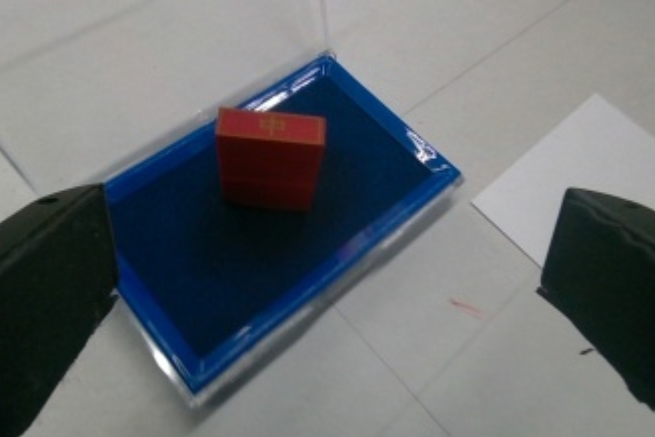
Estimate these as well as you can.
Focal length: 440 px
Before I do anything, I need to know how wide the red block at x=269, y=141 is.
[1] 1.3 inches [2] 0.7 inches
=> 1
Compute the depth of the red block at x=269, y=141 in camera coordinates.
[1] 8.9 inches [2] 5.4 inches
=> 2
Find the distance between the blue tray at x=225, y=265 and the red block at x=269, y=141.
[1] 1.9 inches [2] 0.9 inches [3] 0.7 inches [4] 1.3 inches
=> 1
